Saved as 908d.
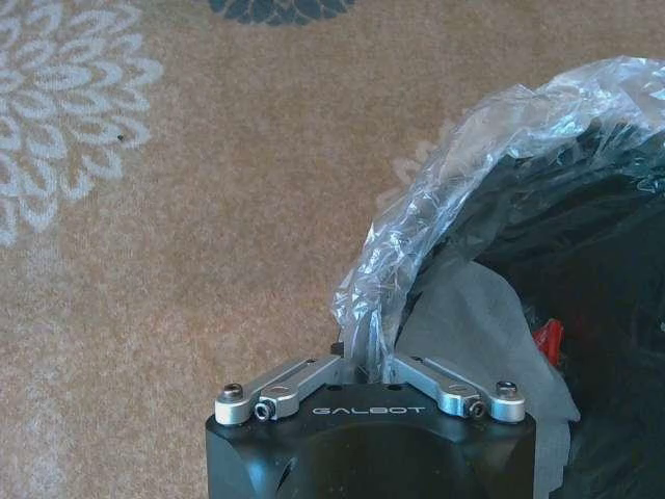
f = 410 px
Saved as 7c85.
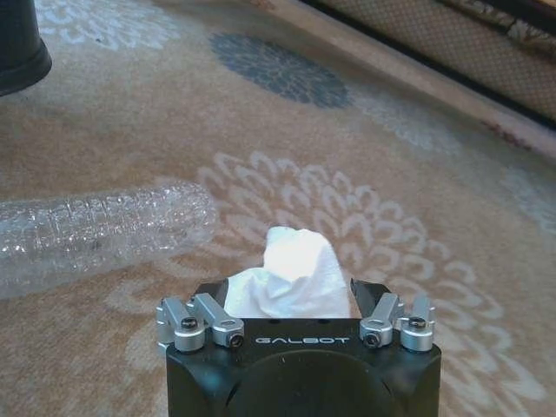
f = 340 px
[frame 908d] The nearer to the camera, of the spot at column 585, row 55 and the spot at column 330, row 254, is the spot at column 330, row 254.
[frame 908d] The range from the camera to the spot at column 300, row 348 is 47.2 centimetres.
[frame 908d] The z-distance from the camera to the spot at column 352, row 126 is 56.0 centimetres.
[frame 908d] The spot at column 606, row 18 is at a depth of 67.6 centimetres.
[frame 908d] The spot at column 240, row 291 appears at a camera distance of 48.2 centimetres.
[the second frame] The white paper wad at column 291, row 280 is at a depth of 26.7 centimetres.
